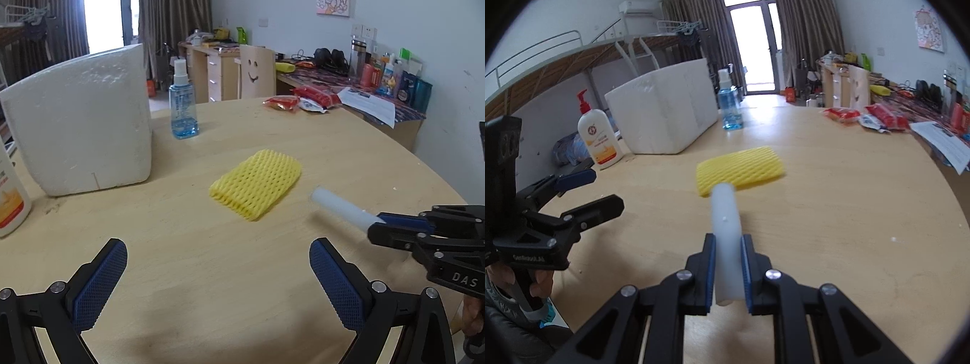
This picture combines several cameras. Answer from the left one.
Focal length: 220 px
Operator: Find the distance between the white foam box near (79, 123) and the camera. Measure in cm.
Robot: In camera coordinates, the white foam box near (79, 123) has a depth of 19.6 cm.
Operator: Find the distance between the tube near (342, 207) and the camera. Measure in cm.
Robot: In camera coordinates, the tube near (342, 207) has a depth of 17.1 cm.
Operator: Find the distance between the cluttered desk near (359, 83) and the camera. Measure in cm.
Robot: In camera coordinates, the cluttered desk near (359, 83) has a depth of 79.7 cm.
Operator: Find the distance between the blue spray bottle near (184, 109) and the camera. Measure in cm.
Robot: In camera coordinates, the blue spray bottle near (184, 109) has a depth of 33.5 cm.
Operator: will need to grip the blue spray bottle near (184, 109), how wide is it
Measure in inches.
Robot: The true width of the blue spray bottle near (184, 109) is 1.6 in.
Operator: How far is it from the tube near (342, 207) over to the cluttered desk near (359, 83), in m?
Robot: Measured point to point, the tube near (342, 207) and the cluttered desk near (359, 83) are 0.944 m apart.
